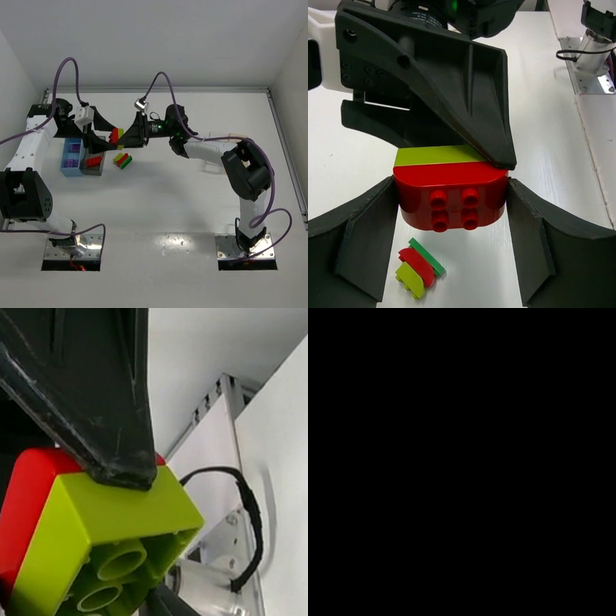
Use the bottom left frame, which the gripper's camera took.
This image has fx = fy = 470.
At what distance from the camera does the point at (77, 337) appear?

12.6 cm

If I'm looking through this camera, how far away is the point at (223, 565)?

52.6 cm

Say the depth of the point at (144, 580).

12.3 cm

